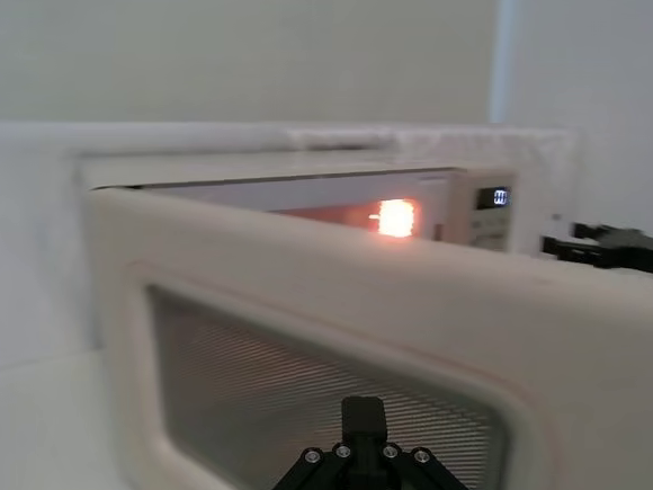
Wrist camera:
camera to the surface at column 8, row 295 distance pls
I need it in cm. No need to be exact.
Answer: 54 cm.
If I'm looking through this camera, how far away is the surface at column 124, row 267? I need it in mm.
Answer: 298 mm.
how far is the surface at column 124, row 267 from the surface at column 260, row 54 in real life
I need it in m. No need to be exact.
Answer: 0.56 m.
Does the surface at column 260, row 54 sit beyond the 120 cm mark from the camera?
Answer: No.
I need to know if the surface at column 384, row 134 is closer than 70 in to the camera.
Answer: Yes.
